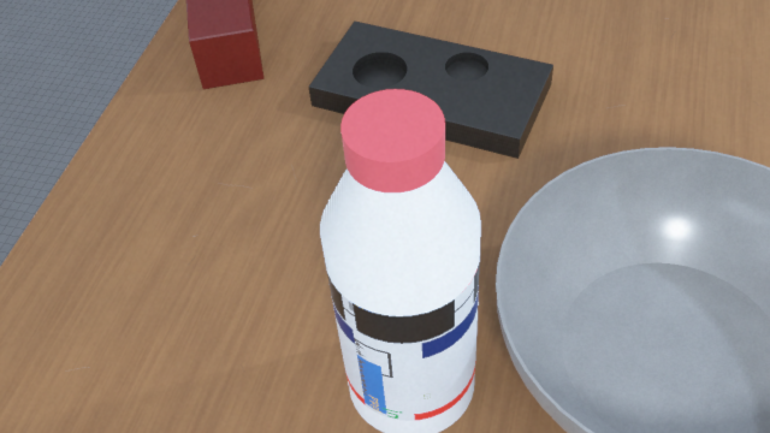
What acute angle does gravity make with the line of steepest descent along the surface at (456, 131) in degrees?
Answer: 0°
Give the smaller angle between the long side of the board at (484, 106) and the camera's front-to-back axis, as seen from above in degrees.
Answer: 63°
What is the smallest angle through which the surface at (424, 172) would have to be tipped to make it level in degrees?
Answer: 90°
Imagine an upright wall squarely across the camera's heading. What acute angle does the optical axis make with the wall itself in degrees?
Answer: 40°
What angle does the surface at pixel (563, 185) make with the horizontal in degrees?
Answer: 83°
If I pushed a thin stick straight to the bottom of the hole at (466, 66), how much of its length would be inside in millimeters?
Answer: 6 mm
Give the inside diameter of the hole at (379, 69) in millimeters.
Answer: 30 mm
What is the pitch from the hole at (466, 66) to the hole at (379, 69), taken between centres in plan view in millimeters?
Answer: 47 mm
